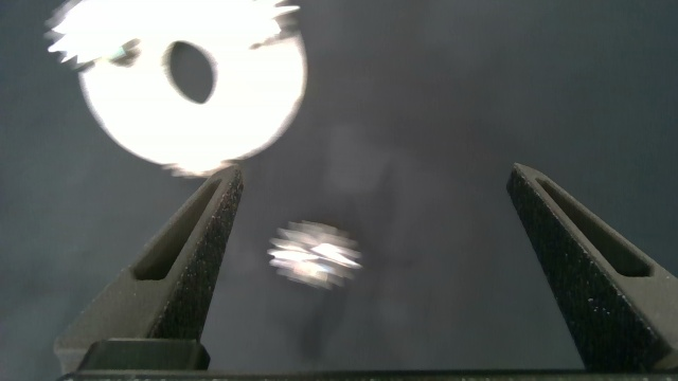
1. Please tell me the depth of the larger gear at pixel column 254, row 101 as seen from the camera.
About 0.246 m.
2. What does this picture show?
It shows a gripper's two fingers above a dark surface with a bright holed disc and a small shiny jagged piece on it.
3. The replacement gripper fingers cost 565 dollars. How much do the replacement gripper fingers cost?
They cost 565 dollars.
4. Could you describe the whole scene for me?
Two dark gripper fingers reach in from the left and right over a dark, smooth surface. A bright round disc with a hole in it sits at the upper left, and a small shiny jagged piece lies between the fingers. The surface and the objects on it look blurry.
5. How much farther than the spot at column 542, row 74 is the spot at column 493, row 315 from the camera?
About 0.047 m.
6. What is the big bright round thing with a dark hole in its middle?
A white disc, possibly a gear
